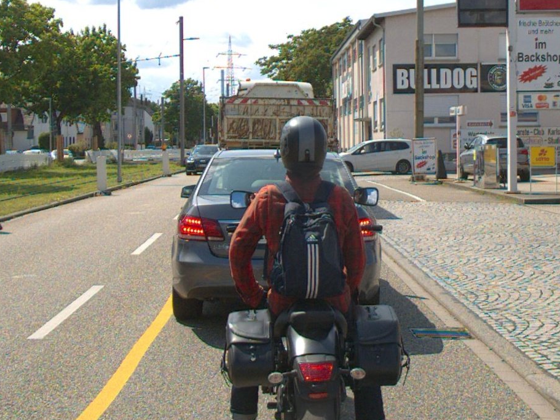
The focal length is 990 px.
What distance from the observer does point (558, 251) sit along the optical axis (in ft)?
43.7

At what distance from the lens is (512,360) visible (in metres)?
7.30

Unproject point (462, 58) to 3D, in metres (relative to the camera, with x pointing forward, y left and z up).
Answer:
(49.32, -9.17, 7.27)

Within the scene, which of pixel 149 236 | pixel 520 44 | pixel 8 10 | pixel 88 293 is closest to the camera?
pixel 88 293

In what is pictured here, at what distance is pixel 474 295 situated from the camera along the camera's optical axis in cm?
1002

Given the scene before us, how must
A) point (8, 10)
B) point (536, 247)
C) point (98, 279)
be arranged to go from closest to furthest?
1. point (98, 279)
2. point (536, 247)
3. point (8, 10)

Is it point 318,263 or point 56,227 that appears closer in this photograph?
point 318,263

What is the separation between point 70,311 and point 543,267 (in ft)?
18.7

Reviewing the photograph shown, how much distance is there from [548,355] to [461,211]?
1399cm

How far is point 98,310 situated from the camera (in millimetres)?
9391

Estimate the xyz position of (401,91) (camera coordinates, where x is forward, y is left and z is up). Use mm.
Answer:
(49349, -6072, 5670)

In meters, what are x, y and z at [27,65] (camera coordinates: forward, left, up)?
(57.98, 14.76, 8.07)

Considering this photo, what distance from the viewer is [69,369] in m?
6.97

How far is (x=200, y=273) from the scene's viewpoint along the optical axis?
25.8ft

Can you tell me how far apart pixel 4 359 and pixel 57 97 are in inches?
2717

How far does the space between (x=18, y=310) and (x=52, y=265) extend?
3.61 meters

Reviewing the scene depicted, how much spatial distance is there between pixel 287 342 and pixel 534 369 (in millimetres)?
3051

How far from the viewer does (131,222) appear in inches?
756

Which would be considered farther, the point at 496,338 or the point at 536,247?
the point at 536,247

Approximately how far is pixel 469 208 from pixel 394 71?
2826 centimetres

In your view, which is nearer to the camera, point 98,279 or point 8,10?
point 98,279

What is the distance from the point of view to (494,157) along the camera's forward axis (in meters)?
31.6

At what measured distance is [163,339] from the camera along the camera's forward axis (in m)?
7.97
